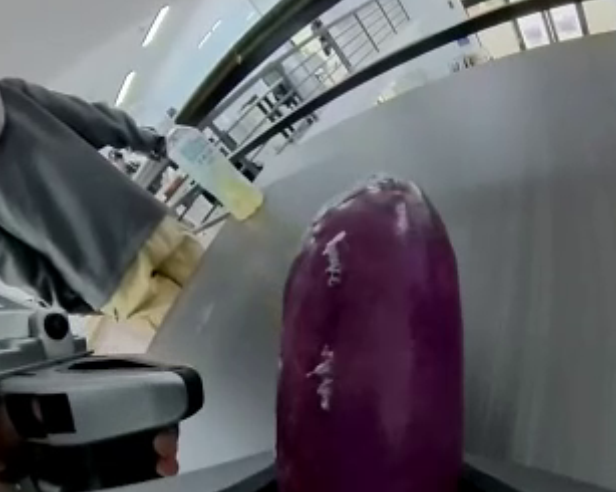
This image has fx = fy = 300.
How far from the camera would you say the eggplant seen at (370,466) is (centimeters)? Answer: ~5.7 cm
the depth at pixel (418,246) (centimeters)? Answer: ~8.1 cm
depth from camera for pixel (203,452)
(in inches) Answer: ~8.3 in
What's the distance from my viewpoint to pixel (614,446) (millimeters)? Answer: ~59 mm
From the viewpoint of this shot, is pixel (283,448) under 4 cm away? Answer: no
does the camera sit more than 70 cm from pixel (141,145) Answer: yes
